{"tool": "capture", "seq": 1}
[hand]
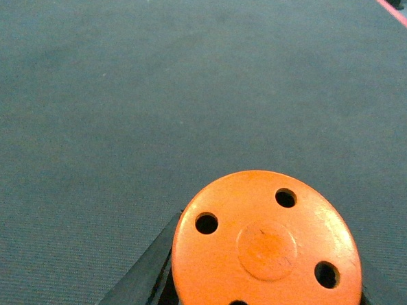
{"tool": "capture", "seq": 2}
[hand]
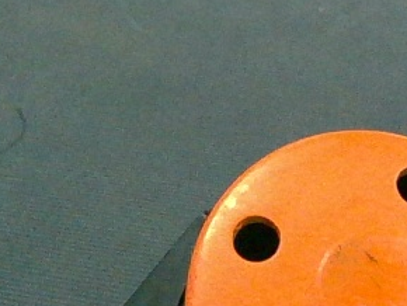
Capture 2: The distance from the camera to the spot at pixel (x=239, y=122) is thirteen inches.
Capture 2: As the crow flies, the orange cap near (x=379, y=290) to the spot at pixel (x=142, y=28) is fourteen inches.
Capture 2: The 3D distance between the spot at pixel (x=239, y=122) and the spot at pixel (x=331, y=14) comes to five inches.
